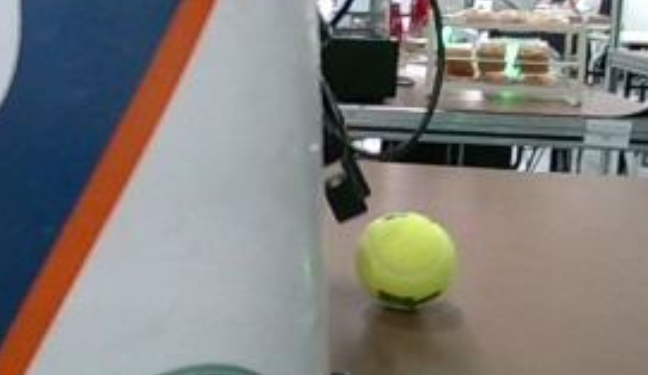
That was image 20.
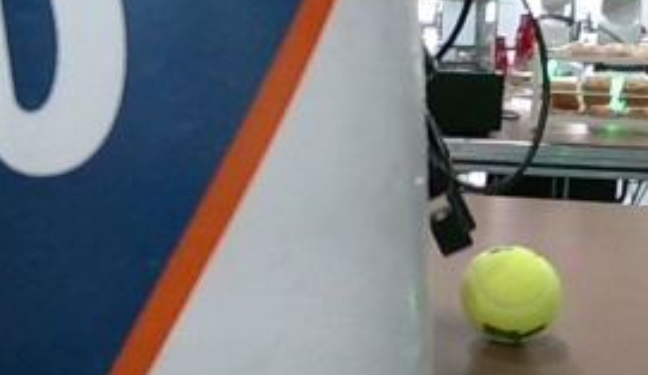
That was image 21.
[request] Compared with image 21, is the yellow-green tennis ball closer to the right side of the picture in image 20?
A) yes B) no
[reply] B
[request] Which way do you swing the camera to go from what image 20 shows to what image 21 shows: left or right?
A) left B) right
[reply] A
